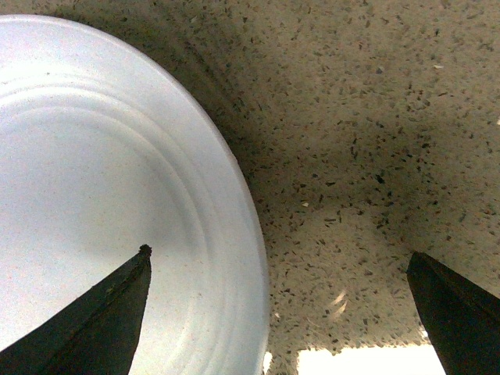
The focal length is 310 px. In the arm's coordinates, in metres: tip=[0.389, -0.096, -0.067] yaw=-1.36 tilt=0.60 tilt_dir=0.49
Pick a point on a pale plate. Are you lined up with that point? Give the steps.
Pale plate: pixel (102, 180)
Where the gripper would land if it went straight down: (281, 249)
Error right in the image ≈ -0.076 m
Error up in the image ≈ 0.027 m
Image right, in the arm's axes = (cos(yaw), sin(yaw)) = (cos(-1.36), sin(-1.36)) = (0.209, -0.978)
Image up, in the arm's axes = (-sin(yaw), cos(yaw)) = (0.978, 0.209)
Move = error right × image right + error up × image up = -0.076 × (0.209, -0.978) + 0.027 × (0.978, 0.209) = (0.011, 0.080) m
Goal = tip + move = (0.389, -0.096) + (0.011, 0.080) = (0.400, -0.016) m
Length of the move = √(0.011² + 0.080²) = 0.081 m
Lined up (within 0.02 m)? 0.081 ≥ 0.02, so no
